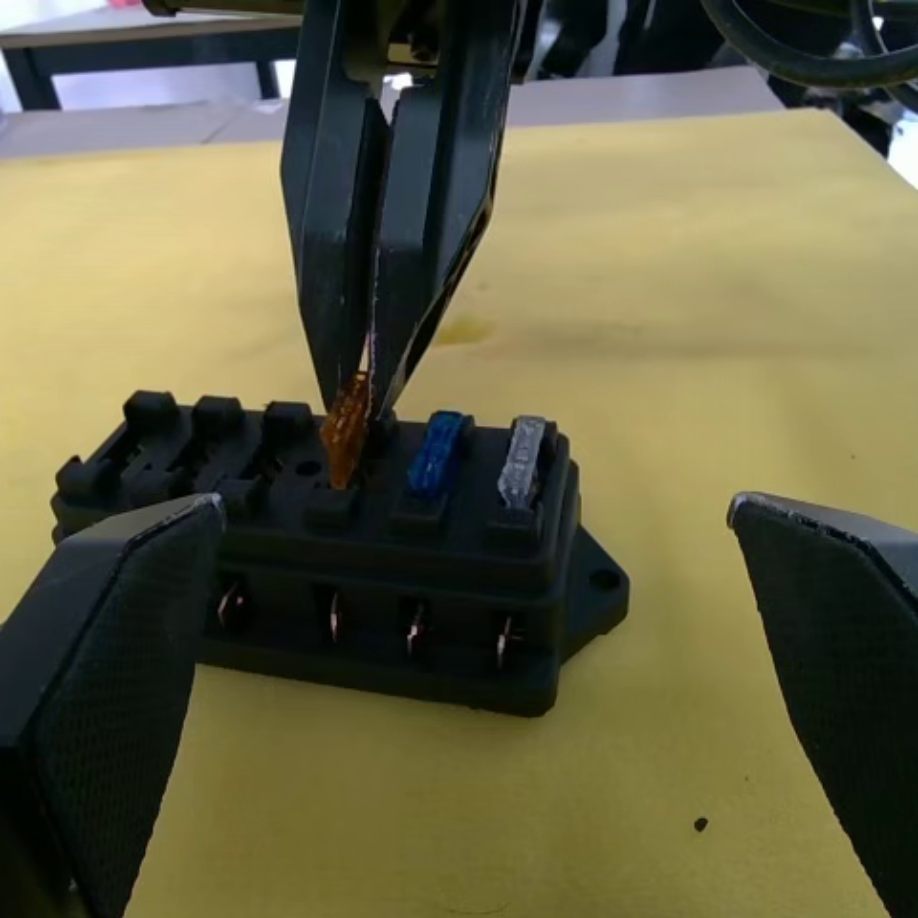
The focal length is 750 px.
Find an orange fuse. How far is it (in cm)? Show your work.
Pixel: (349, 431)
Opposite edges: (335, 488), (350, 378)
Apparent size = √((350 - 335)² + (488 - 378)²) = 111 px
Actual size ≈ 1.9 cm
Depth = focal length × actual size / apparent size = 750 × 1.9 / 111 = 12.8 cm
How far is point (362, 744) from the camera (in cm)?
12.4
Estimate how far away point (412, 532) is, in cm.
12.0
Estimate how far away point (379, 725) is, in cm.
12.7
